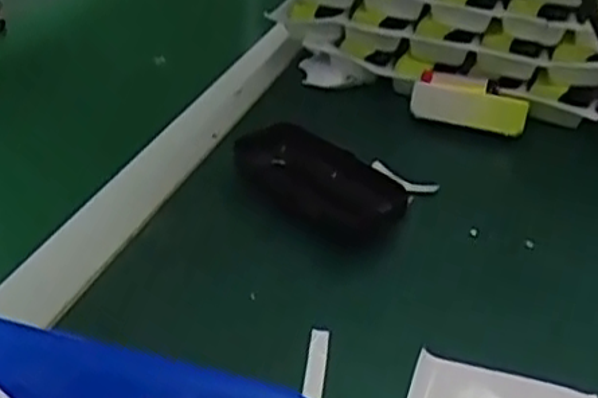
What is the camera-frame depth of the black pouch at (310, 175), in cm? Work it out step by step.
Opposite edges: (236, 139), (397, 222)
Actual size parallel to the image plane ≈ 10.3 cm
Apparent size = √((397 − 236)² + (222 − 139)²) = 181 px
Focal length ≈ 830 px
Distance = focal length × actual size / apparent size = 830 × 10.3 / 181 = 47.2 cm
